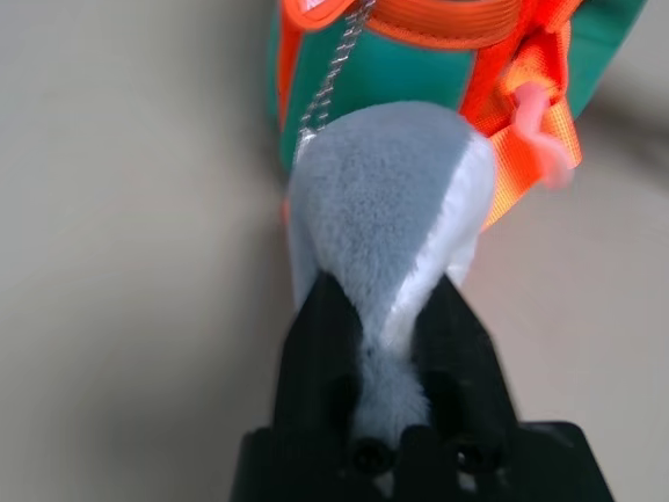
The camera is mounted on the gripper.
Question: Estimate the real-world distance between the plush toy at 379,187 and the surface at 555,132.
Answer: Around 9.1 cm, point to point.

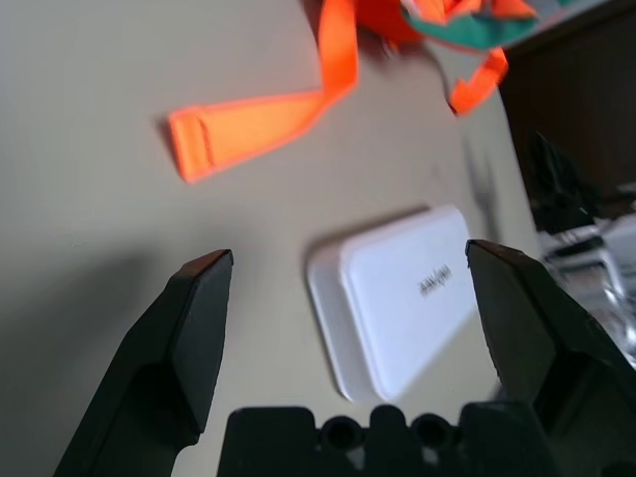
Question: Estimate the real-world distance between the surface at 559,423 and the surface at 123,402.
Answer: Around 7.9 cm, point to point.

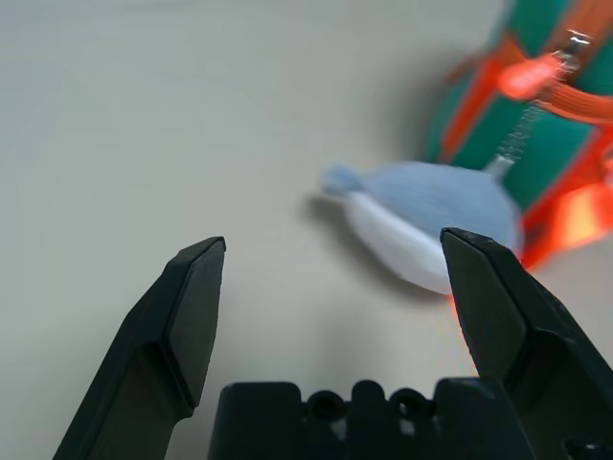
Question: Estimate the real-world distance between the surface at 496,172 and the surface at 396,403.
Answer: Around 18.3 cm, point to point.

